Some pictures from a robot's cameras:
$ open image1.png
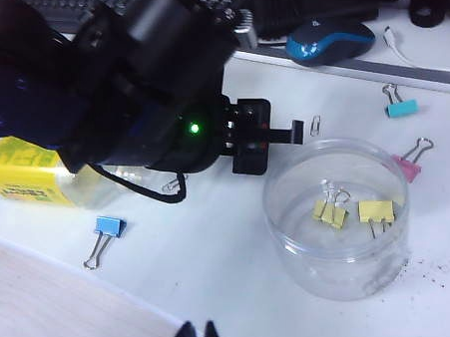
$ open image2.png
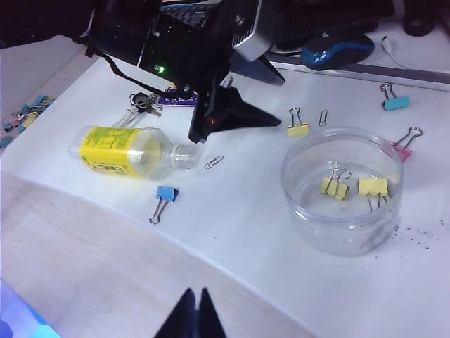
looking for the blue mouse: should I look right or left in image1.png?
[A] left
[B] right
B
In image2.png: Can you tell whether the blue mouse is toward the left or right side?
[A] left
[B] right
B
